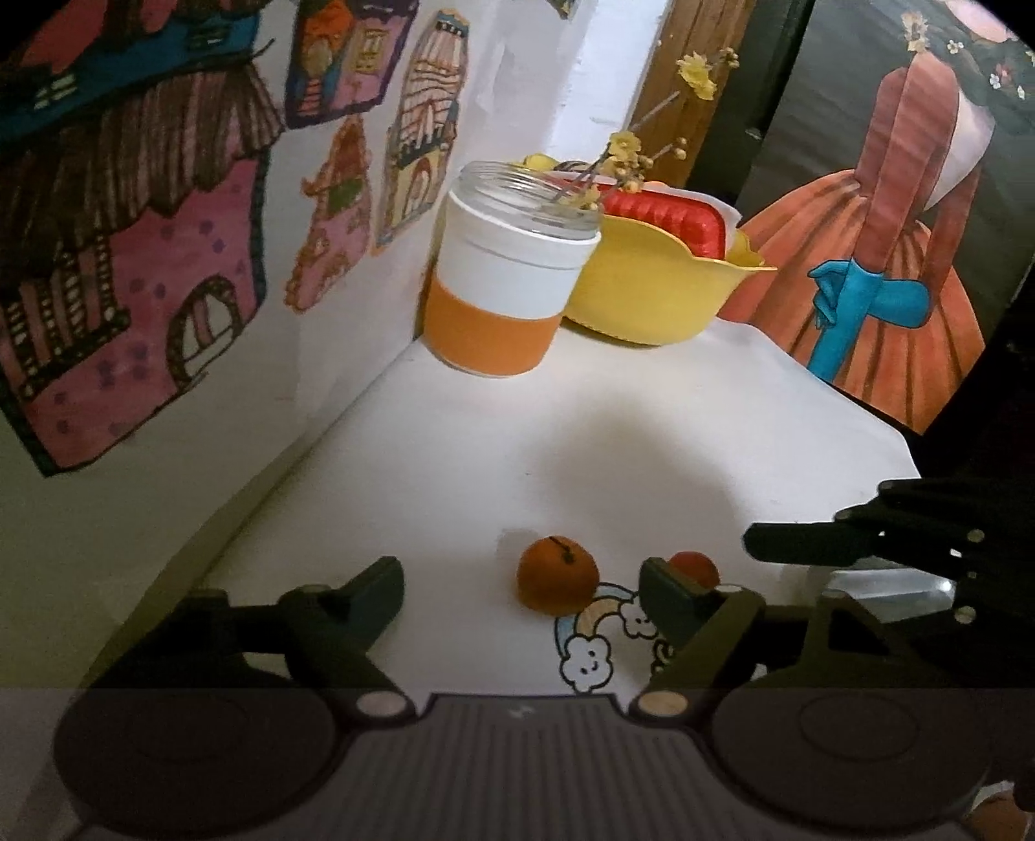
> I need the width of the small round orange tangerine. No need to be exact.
0.03 m
